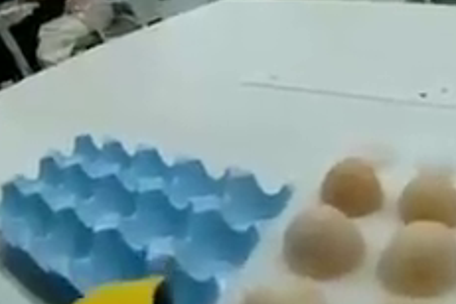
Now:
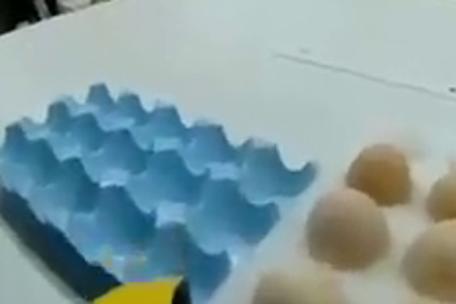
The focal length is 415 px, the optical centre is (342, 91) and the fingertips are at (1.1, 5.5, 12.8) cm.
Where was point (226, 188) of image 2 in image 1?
[210, 219]
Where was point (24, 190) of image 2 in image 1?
[25, 243]
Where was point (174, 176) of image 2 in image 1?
[162, 213]
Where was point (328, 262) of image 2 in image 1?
[308, 274]
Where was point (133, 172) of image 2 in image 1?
[124, 214]
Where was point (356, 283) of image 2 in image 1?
[334, 290]
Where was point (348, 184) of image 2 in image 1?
[322, 200]
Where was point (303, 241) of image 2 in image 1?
[282, 257]
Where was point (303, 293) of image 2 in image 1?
out of view
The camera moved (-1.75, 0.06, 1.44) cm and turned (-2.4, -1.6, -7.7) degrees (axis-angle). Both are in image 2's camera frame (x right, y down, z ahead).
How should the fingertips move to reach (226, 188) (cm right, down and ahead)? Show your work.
Match in image 1: (210, 219)
Lens distortion: too large to triangulate
Estimated depth ≈ 23.3 cm
Right of the camera ≈ -6.9 cm
Down from the camera ≈ 5.7 cm
Offset = (right, down, depth) - fingertips = (-6.9, 5.7, 23.3) - (1.1, 5.5, 12.8) = (-8.0, 0.2, 10.5) cm
Between the fingers? no
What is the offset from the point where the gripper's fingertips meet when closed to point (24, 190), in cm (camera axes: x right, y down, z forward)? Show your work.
Match in image 1: (25, 243)
Lens distortion: too large to triangulate
Estimated depth ≈ 19.4 cm
Right of the camera ≈ -19.5 cm
Down from the camera ≈ 6.1 cm
Offset = (right, down, depth) - fingertips = (-19.5, 6.1, 19.4) - (1.1, 5.5, 12.8) = (-20.6, 0.6, 6.6) cm
Between the fingers? no
